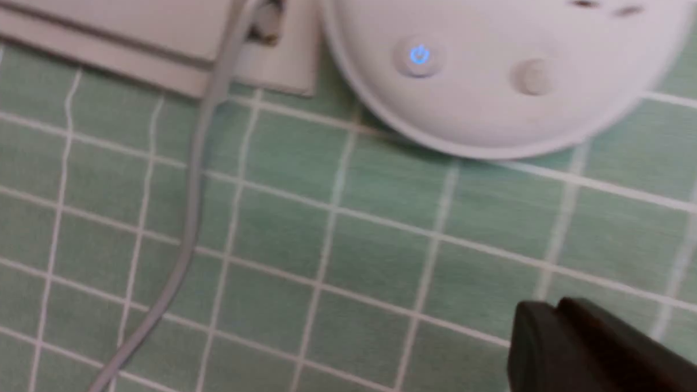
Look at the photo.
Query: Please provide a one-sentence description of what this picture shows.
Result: A pale, rounded appliance with two buttons, one of them glowing blue, rests on a green surface with a white grid pattern, with a grey cable to its left and a dark object at the lower edge.
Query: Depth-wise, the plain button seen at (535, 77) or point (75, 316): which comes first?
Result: plain button seen at (535, 77)
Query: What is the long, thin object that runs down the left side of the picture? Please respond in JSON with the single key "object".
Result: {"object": "cable"}
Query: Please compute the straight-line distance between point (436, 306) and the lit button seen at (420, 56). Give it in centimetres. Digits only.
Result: 10.9
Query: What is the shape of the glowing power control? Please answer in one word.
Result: Round
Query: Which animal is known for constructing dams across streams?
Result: The beaver is known for constructing dams across streams.
